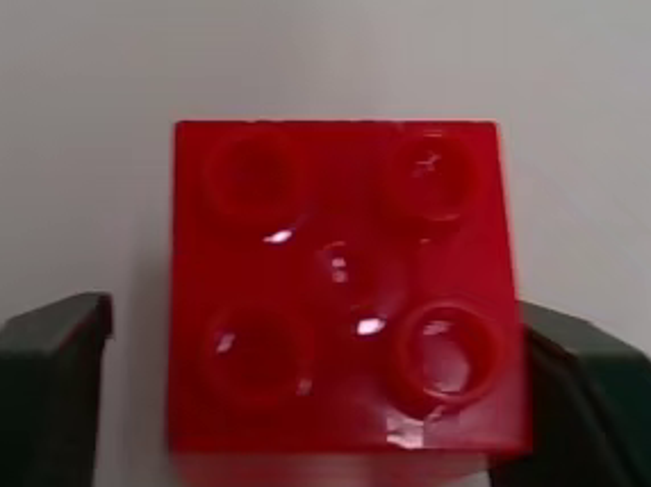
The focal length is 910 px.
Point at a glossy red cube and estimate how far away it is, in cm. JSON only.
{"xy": [347, 296], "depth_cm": 8.0}
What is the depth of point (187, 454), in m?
0.08
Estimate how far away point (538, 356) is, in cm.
8.0
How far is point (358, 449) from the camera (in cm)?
7.7
